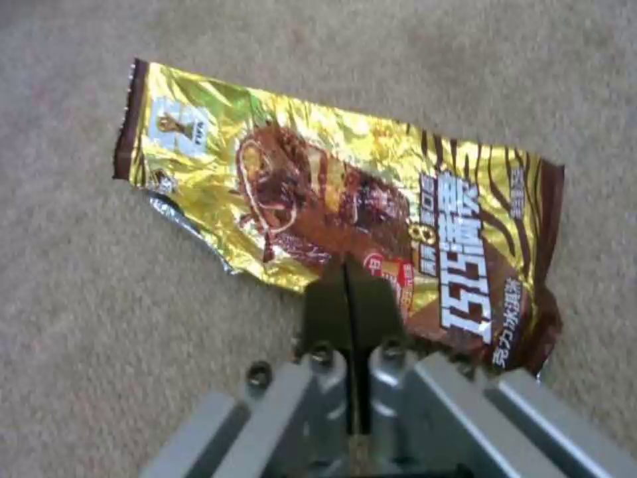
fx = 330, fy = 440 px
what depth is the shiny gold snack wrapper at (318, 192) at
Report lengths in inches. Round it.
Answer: 6 inches
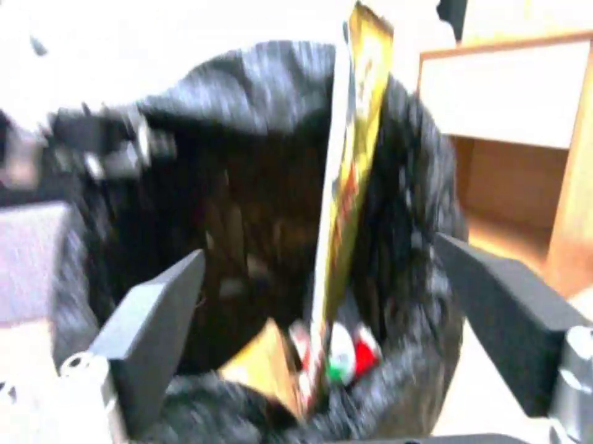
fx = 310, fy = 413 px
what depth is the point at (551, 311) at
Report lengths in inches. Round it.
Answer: 3 inches
